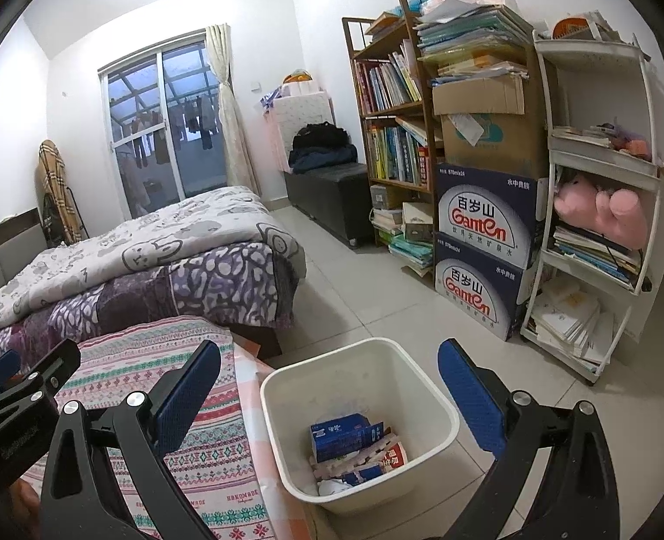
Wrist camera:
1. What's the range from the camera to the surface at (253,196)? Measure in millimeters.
1325 millimetres from the camera.
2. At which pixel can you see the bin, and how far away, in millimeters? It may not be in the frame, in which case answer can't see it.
(422,376), 340 millimetres
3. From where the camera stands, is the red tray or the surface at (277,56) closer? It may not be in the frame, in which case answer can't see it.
can't see it
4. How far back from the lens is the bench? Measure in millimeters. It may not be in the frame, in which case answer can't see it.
The camera is 260 millimetres from the bench.
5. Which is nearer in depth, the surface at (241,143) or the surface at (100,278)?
Looks like the surface at (100,278).
